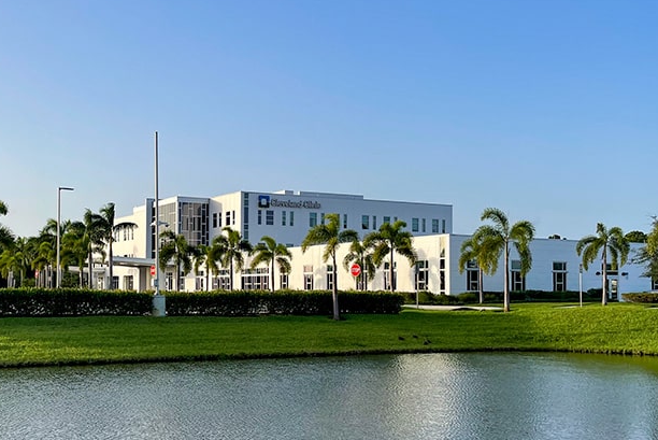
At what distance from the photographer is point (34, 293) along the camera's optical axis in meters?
33.8

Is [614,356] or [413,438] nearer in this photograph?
[413,438]

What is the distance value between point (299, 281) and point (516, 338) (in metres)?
41.9

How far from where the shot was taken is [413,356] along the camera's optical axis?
28.9 m

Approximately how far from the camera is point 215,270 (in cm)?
6617

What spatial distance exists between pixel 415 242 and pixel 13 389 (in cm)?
4549

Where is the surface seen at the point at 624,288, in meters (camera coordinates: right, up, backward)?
(21.50, -5.01, -64.02)

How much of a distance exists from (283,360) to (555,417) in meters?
11.9

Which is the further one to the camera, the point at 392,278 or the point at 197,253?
the point at 197,253

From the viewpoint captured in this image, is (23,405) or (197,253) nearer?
(23,405)

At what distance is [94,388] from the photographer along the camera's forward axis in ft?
65.2

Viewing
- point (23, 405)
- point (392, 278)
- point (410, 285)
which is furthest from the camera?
point (410, 285)

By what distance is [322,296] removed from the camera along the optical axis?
3959 cm

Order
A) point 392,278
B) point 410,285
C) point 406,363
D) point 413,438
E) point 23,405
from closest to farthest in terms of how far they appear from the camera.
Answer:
point 413,438 < point 23,405 < point 406,363 < point 392,278 < point 410,285

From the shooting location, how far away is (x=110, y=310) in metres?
35.3

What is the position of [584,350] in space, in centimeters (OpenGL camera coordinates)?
(911, -464, -3134)

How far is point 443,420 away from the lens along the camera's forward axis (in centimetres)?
1611

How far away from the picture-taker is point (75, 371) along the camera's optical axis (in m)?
23.3

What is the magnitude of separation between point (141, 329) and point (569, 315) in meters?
17.4

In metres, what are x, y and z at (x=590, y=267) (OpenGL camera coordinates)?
(18.51, -3.35, -62.07)

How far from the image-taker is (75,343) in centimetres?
2719

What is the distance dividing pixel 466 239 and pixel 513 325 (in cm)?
2406

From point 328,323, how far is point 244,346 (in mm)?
7498
